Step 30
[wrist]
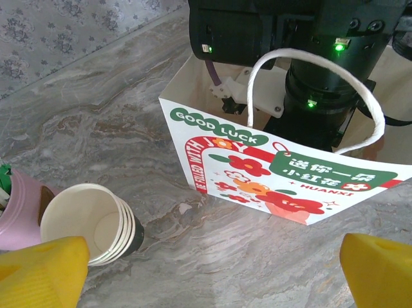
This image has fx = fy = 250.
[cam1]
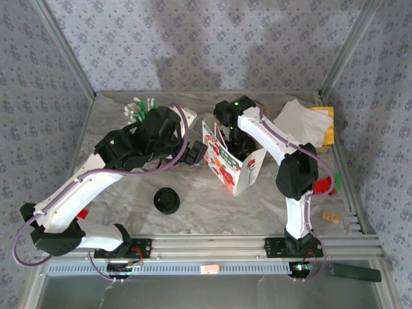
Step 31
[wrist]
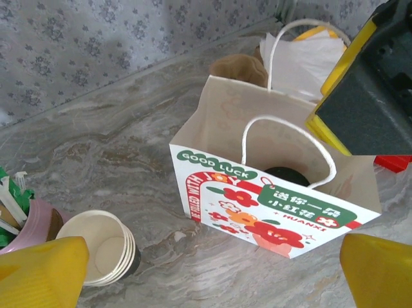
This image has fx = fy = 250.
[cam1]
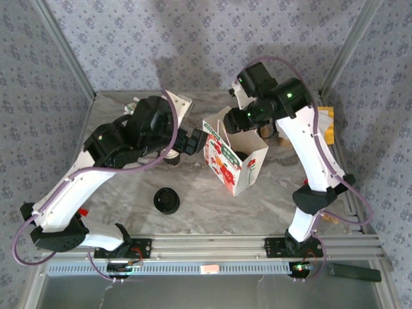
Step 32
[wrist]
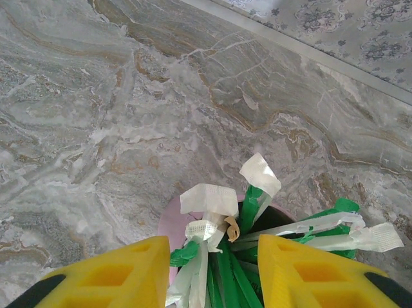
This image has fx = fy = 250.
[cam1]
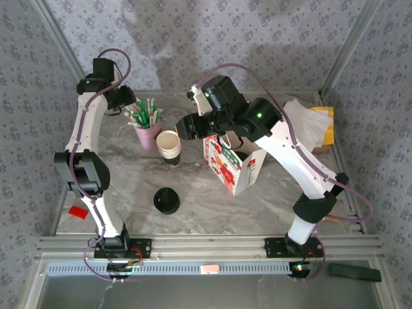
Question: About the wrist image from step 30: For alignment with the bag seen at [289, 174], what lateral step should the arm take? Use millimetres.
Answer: Probably 80 mm right.

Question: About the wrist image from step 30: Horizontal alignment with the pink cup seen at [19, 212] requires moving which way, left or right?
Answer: It's left for the pink cup seen at [19, 212].

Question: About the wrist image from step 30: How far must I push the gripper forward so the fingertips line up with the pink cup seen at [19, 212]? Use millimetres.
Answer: 170 mm along the approach axis.

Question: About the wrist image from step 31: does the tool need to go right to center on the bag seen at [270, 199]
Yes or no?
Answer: yes

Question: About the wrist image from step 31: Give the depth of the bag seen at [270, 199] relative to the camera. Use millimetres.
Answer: The bag seen at [270, 199] sits about 282 mm away.

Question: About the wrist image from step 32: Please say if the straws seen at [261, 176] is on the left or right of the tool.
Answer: Easy: right.

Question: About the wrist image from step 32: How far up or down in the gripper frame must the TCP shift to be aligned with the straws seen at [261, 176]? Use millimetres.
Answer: Should be 6 mm up.

